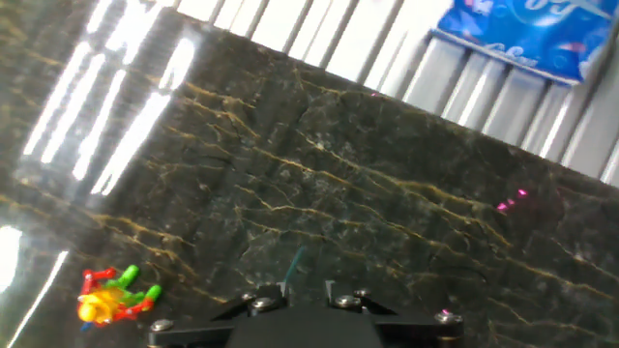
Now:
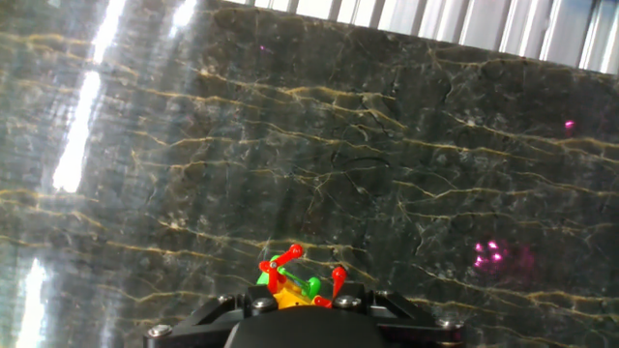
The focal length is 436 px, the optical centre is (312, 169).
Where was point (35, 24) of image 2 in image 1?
out of view
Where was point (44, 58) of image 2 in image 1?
out of view
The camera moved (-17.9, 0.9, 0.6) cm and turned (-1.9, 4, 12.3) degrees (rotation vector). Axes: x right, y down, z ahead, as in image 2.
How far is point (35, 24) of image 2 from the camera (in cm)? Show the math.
Same point in image 1: out of view, so can't triangulate
Depth ≈ 41.5 cm
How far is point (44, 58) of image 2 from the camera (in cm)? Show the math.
Same point in image 1: out of view, so can't triangulate
Depth ≈ 41.5 cm
